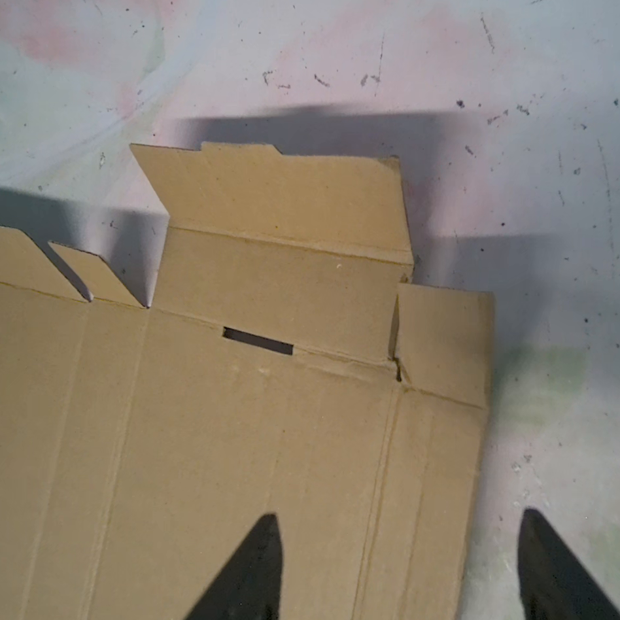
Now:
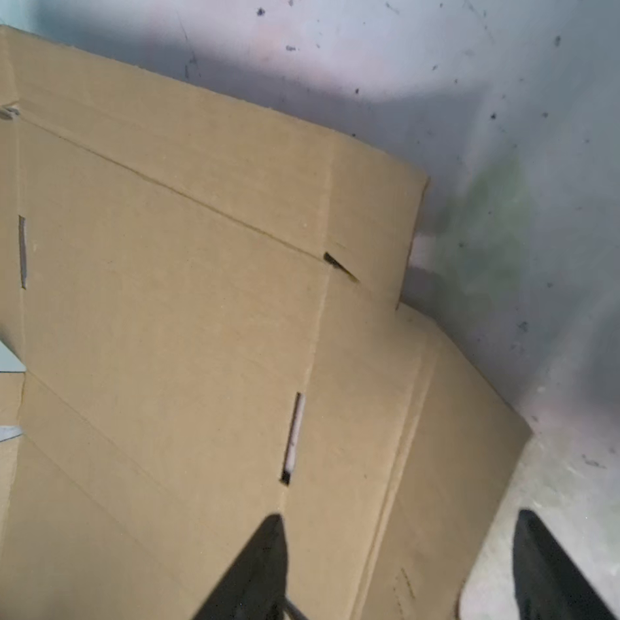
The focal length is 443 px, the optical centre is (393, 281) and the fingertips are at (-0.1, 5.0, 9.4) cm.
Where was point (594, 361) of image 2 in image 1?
[560, 507]
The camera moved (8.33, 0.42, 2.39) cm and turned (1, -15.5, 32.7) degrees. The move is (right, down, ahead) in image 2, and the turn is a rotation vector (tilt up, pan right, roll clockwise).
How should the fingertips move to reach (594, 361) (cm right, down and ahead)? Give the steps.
In image 1: (560, 507)
Lens distortion: small
With the camera's turn undone = (560, 507) rotated by (-1, 15.5, -32.7) degrees = (841, 372)
Shift in x = 841 − 594 = 247 px
Pixels from centre = 841 − 393 = 448 px
Depth = (focal length × move right − pixels from centre × move ahead) ÷ shift = (443 × 8.33 − 448 × 2.39) ÷ 247 = (3690.19 − 1070.72) ÷ 247 = 2619.47 ÷ 247 = 10.6 cm
Right of the camera = (x − centre x) × depth ÷ focal length = (594 − 393) × 10.6 ÷ 443 = 4.8 cm
Down from the camera = (y − centre y) × depth ÷ focal length = (361 − 281) × 10.6 ÷ 443 = 1.9 cm
From the fingertips = (right, down, depth) − fingertips = (4.8, 1.9, 10.6) − (-0.1, 5.0, 9.4) = (4.9, -3.1, 1.2) cm
Between the fingers? no
